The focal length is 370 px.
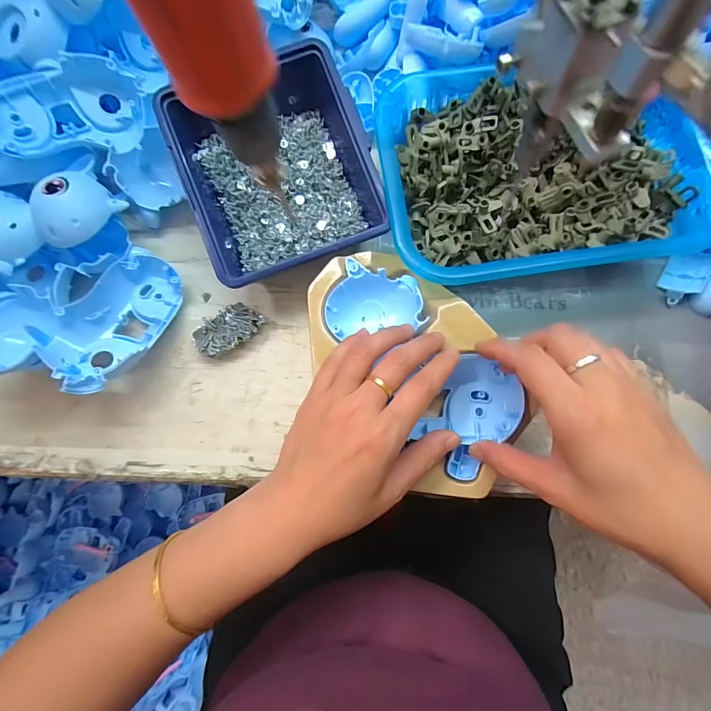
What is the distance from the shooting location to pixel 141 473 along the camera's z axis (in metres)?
0.305

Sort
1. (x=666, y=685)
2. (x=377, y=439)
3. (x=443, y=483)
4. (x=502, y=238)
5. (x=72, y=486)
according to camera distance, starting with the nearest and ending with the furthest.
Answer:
(x=377, y=439), (x=443, y=483), (x=502, y=238), (x=72, y=486), (x=666, y=685)

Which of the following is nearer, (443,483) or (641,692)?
(443,483)

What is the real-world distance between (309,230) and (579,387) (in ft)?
0.785

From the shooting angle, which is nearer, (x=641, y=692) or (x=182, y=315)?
(x=182, y=315)

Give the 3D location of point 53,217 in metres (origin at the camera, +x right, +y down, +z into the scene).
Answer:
(-0.235, -0.107, 0.289)

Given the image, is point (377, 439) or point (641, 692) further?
point (641, 692)

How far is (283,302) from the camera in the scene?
32.9 cm

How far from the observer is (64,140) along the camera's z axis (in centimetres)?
30.5

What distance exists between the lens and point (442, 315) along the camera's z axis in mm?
274

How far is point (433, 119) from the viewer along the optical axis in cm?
31.7

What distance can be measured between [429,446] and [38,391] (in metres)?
0.332

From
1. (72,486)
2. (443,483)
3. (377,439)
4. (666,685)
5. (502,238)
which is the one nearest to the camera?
(377,439)

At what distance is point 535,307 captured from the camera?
1.077 ft

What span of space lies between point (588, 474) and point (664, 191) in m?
0.238

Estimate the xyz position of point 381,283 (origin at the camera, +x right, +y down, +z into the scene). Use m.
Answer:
(0.021, -0.057, 0.294)

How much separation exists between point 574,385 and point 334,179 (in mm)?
255

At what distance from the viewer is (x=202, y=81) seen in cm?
11.1

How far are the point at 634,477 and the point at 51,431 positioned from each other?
41.7 centimetres

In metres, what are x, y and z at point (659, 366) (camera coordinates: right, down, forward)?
(0.256, 0.009, 0.312)

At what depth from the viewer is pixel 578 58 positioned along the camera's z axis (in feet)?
0.393

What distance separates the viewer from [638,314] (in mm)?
323

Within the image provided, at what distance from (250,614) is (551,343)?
1.277 feet
